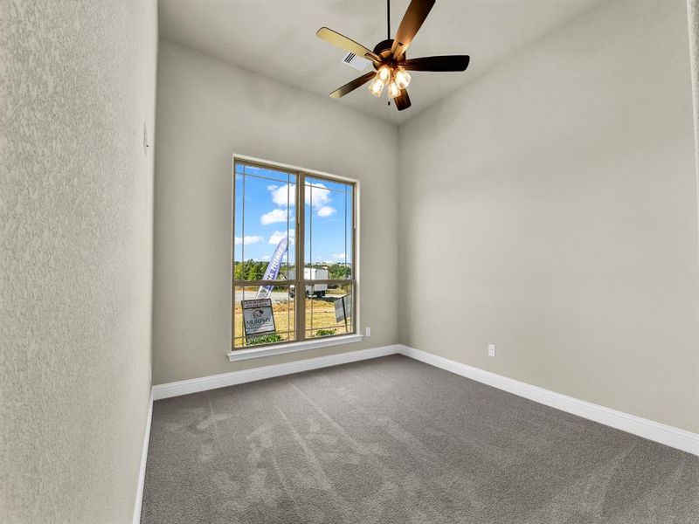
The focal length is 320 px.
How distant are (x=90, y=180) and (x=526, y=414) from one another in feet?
10.1

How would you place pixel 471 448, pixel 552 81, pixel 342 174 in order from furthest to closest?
pixel 342 174 > pixel 552 81 > pixel 471 448

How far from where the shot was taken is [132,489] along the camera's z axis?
130cm

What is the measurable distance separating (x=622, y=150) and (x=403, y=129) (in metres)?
2.58

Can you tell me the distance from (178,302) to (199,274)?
30 centimetres

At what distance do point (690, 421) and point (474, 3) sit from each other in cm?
332

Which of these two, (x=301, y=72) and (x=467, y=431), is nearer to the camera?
(x=467, y=431)

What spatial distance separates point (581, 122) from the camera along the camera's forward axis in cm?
263

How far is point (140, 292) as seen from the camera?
1.52m

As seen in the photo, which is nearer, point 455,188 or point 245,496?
point 245,496

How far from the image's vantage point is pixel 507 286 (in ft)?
10.3

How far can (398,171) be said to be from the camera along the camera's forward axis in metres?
4.48

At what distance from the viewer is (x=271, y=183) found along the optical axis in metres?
3.55

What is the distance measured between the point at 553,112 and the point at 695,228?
139 centimetres

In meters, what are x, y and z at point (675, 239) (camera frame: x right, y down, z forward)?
(2.18, -0.15, 2.17)

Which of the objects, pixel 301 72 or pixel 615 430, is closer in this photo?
pixel 615 430

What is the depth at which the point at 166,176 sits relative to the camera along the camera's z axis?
9.39 ft

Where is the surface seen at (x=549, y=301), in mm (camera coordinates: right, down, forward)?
(1739, 346, 2818)

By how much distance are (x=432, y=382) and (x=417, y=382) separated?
15cm

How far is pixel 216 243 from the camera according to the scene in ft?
10.2

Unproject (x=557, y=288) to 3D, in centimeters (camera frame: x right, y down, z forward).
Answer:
(178, 23, 277)

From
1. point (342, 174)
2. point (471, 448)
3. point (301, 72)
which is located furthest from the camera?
point (342, 174)

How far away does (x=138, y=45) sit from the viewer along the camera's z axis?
1.25 m
